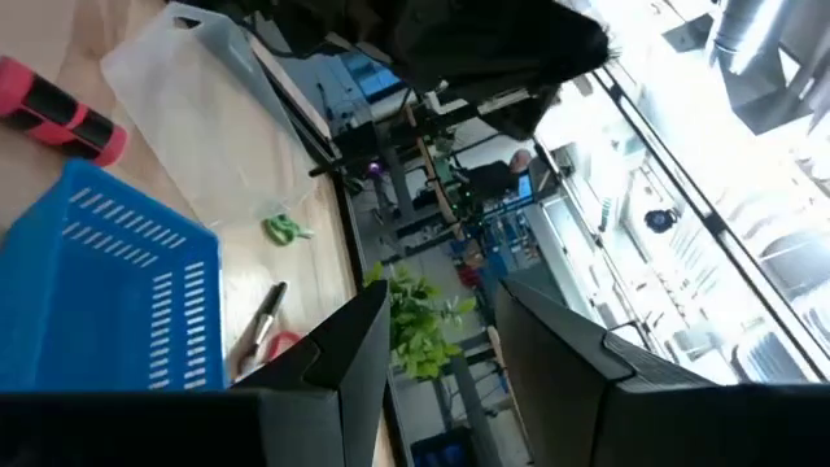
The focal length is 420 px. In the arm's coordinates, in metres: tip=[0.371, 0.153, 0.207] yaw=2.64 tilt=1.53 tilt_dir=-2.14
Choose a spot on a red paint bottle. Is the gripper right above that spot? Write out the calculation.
Red paint bottle: pixel (59, 109)
Going straight down, the gripper lands: below the picture
Offset right in the picture ≈ -0.126 m
Offset up in the picture ≈ 0.174 m
Picture right, in the arm's axes = (cos(yaw), sin(yaw)) = (cos(2.64), sin(2.64)) = (-0.877, 0.481)
Picture up, in the arm's axes = (-sin(yaw), cos(yaw)) = (-0.481, -0.877)
Move = offset right × picture right + offset up × picture up = -0.126 × (-0.877, 0.481) + 0.174 × (-0.481, -0.877) = (0.027, -0.213) m
Target = tip + move = (0.371, 0.153) + (0.027, -0.213) = (0.398, -0.060) m
Length of the move = √(0.027² + (-0.213)²) = 0.215 m
Lined up (within 0.02 m)? 0.215 ≥ 0.02, so no
